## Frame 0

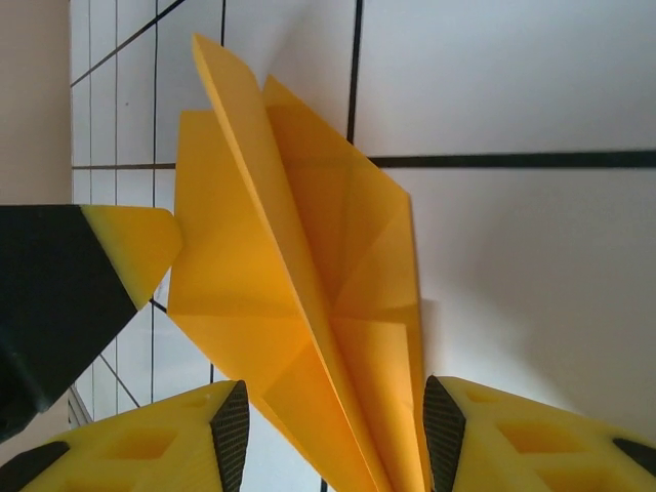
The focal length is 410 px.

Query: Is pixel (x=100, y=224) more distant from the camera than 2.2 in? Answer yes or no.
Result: yes
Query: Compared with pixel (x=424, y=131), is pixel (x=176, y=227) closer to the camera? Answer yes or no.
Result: no
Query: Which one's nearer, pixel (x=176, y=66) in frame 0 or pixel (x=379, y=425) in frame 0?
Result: pixel (x=379, y=425) in frame 0
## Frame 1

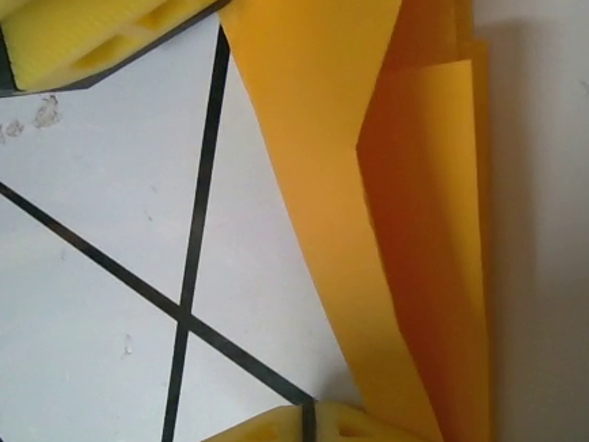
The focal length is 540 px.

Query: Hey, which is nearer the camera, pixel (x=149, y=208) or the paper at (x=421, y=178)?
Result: the paper at (x=421, y=178)
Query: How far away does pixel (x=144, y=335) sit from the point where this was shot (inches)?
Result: 5.0 in
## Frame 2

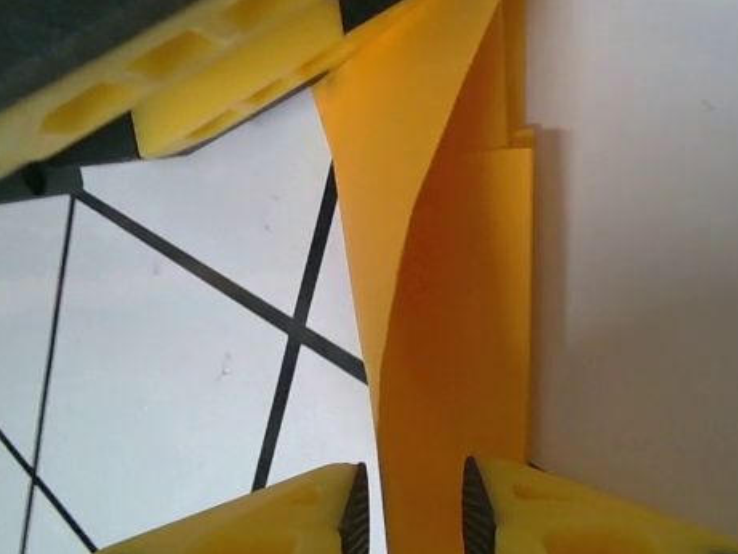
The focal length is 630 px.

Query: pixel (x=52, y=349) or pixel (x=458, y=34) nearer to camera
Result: pixel (x=458, y=34)
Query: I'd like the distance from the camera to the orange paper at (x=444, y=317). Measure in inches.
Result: 4.1 in
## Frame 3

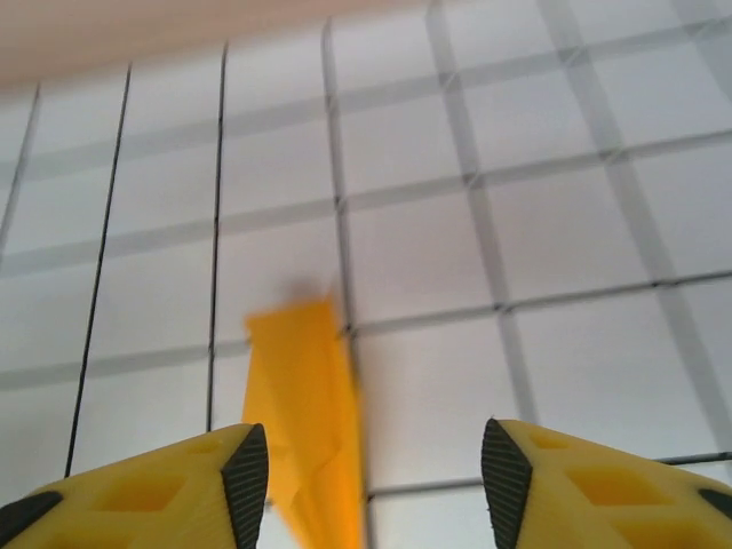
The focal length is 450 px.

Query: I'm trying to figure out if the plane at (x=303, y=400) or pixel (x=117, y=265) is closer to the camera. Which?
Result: the plane at (x=303, y=400)
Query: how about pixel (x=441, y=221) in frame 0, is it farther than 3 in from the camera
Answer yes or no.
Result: yes
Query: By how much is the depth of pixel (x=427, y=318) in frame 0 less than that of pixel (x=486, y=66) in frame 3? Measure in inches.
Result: 9.8 in
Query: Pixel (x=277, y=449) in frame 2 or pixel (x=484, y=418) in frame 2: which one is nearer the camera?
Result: pixel (x=484, y=418) in frame 2
